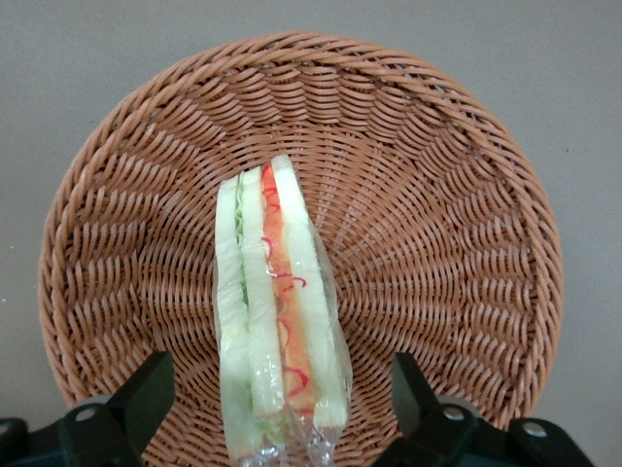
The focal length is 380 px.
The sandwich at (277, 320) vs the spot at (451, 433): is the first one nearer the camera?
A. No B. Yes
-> A. No
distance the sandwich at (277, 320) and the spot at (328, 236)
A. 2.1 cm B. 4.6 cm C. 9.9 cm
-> C. 9.9 cm
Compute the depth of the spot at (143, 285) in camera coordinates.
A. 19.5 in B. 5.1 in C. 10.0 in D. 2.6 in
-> C. 10.0 in
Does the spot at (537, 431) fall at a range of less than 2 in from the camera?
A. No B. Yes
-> A. No
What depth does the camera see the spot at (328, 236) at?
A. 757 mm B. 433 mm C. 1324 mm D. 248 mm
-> D. 248 mm
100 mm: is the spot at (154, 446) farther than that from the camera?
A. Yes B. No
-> A. Yes
